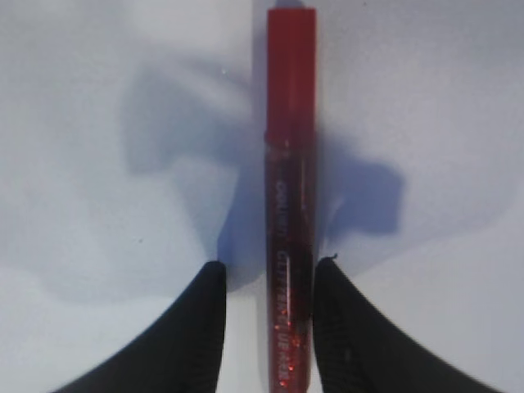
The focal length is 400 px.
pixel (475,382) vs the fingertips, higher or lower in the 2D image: Lower.
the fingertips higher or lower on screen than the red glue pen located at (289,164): Lower.
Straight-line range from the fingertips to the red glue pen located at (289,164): 4.1 centimetres.
